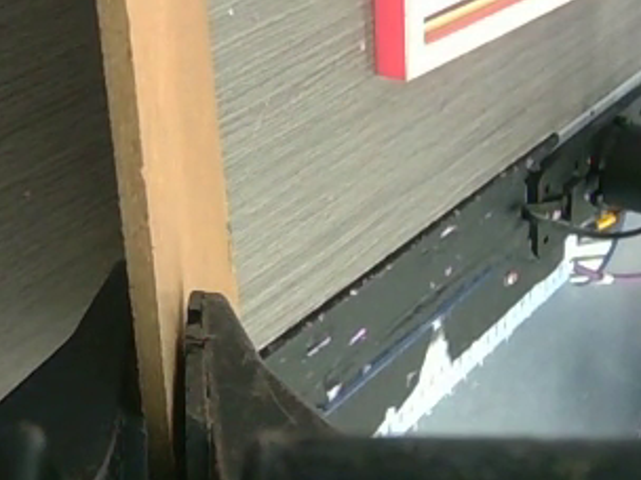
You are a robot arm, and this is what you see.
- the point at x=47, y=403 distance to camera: 8.9 cm
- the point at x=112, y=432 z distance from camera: 8.2 cm
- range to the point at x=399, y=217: 52.9 cm
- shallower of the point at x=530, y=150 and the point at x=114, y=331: the point at x=114, y=331
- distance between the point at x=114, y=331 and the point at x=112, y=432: 3.2 cm
